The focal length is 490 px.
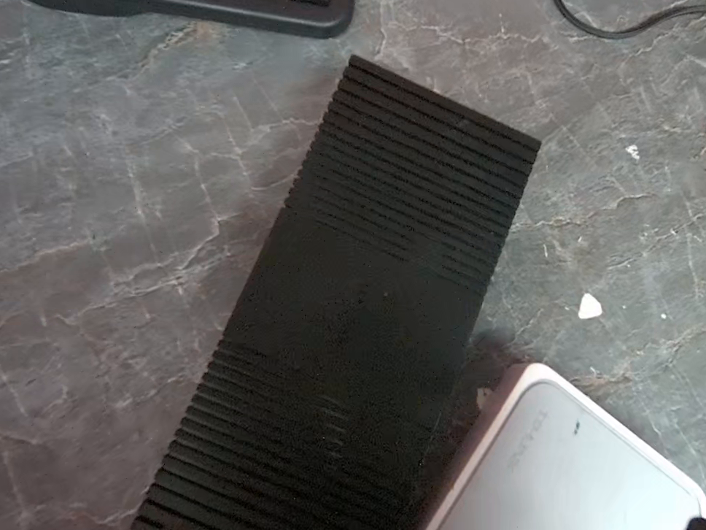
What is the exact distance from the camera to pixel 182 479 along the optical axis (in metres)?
0.140

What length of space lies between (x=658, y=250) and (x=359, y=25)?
0.450ft

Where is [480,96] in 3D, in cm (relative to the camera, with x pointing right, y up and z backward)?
(4.9, 5.9, -18.1)

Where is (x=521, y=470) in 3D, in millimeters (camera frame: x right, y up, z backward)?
(50, -56, -138)

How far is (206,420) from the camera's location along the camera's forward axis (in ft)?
0.466

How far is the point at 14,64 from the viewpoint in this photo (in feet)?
0.638

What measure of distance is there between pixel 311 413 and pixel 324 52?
0.399ft

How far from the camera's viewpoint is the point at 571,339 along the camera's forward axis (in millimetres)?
164

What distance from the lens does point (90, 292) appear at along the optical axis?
178mm

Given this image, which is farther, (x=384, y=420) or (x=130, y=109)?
(x=130, y=109)

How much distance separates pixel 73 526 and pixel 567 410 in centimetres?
15.4

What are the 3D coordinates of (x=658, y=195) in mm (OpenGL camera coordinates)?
(116, 25, -170)

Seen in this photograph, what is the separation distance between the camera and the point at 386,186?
0.150 m

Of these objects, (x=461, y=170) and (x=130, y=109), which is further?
(x=130, y=109)

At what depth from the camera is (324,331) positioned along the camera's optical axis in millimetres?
145

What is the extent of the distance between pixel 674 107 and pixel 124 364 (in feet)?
0.709

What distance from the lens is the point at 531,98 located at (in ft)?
0.590

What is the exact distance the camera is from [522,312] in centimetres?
16.7

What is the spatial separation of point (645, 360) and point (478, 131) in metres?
0.096

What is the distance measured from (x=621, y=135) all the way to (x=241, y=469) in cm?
16.8

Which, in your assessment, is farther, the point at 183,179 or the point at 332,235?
the point at 183,179
